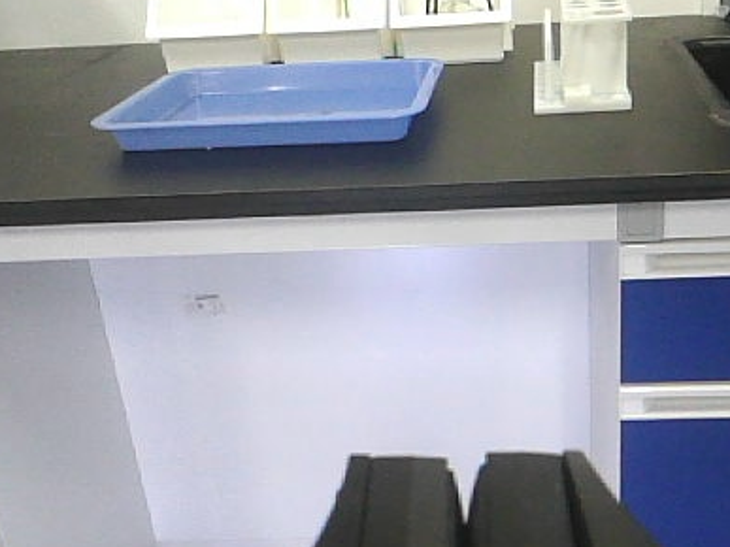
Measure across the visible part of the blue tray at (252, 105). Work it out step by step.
True size ≈ 33.4 cm
Endpoints: (106, 112), (428, 98)
Apparent size = √((428 - 106)² + (112 - 98)²) = 322 px
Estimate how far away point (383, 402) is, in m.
1.31
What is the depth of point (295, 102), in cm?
108.5
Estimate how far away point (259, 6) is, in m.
1.21
